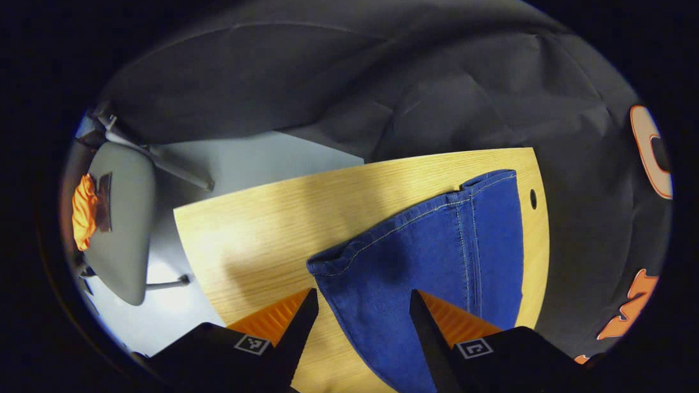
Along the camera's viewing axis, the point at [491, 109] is 17.5in out.
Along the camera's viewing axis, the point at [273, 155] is 35.4in out.
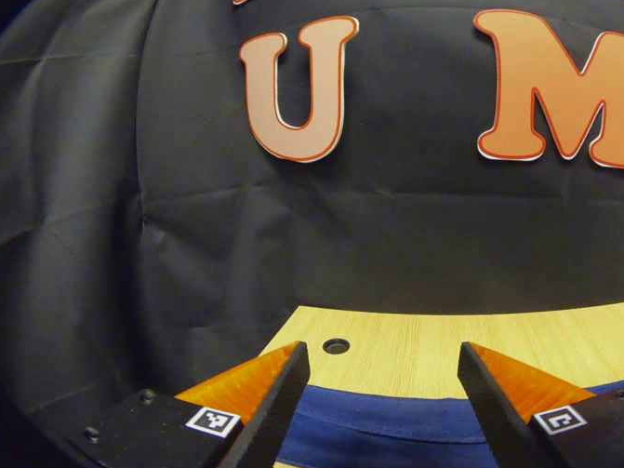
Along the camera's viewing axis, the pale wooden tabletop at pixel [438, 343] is 19.8in out.
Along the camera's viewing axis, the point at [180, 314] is 25.9in out.
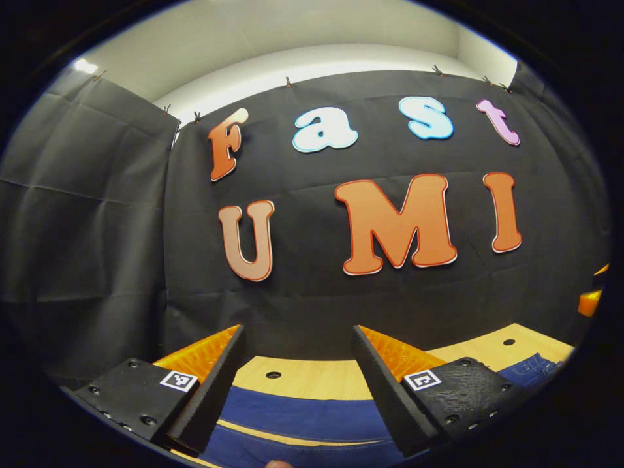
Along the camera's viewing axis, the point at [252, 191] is 29.6in out.
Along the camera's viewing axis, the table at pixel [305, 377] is 21.9in out.
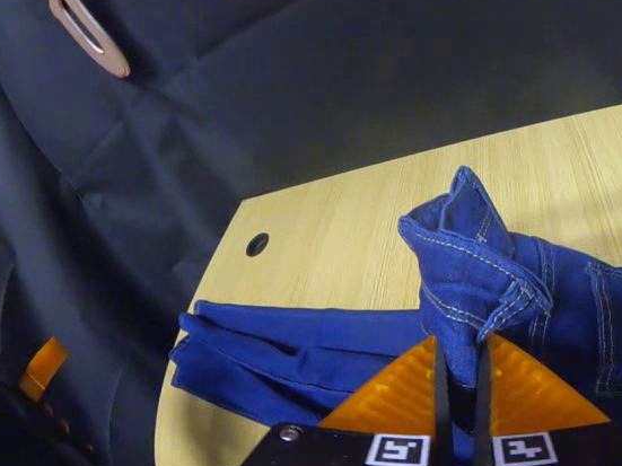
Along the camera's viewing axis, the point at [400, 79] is 15.1in out.
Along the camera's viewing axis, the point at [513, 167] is 14.9in out.
